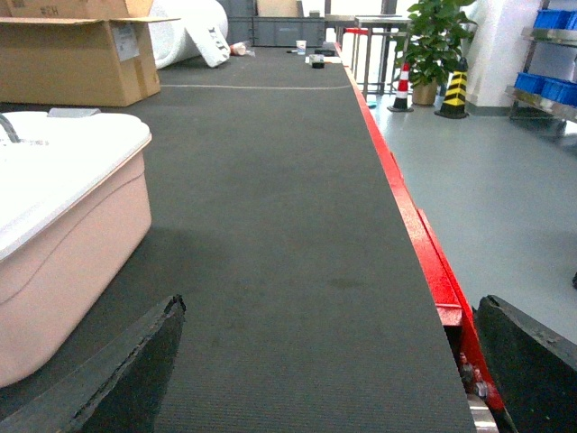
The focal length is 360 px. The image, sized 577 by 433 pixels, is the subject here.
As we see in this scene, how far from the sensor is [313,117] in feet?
3.465

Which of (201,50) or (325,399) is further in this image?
(201,50)

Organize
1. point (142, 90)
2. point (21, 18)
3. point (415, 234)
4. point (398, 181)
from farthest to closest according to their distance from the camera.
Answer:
point (142, 90)
point (21, 18)
point (398, 181)
point (415, 234)

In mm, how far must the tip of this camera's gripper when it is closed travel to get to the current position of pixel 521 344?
47

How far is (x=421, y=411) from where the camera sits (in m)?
0.293

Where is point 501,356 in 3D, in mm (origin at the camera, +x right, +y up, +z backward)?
(51, -33, -88)

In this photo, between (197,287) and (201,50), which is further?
(201,50)

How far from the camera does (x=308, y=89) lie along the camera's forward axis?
1.410 meters

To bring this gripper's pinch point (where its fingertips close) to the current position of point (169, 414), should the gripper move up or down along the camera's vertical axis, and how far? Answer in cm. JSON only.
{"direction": "down", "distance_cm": 13.2}

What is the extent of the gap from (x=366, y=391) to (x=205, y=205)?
393mm

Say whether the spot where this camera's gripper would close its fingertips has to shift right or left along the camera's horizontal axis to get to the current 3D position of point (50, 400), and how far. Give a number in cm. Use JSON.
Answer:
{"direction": "left", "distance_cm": 5.3}

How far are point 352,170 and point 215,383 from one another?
51.3cm

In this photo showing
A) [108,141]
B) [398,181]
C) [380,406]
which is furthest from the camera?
[398,181]

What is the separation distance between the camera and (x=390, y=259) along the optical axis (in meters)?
0.466

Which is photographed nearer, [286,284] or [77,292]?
[77,292]

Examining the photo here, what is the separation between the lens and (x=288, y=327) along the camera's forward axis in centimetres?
36.8

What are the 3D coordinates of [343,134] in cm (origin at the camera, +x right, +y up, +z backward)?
(12.8, 23.1, -92.7)

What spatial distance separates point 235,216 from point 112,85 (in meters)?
0.843

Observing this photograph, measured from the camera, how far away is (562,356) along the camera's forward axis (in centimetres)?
7.2

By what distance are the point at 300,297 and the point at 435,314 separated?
145mm

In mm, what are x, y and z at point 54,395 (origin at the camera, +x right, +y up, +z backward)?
(-44, -32, -66)

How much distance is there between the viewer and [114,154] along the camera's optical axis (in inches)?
14.40

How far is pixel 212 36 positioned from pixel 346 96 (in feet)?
3.387

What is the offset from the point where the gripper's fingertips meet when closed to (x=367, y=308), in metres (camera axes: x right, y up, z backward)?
(0.070, -0.068, -0.290)

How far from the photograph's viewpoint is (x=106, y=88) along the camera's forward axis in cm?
112.3

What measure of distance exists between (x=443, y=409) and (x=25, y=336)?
0.343 metres

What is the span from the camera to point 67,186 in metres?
0.297
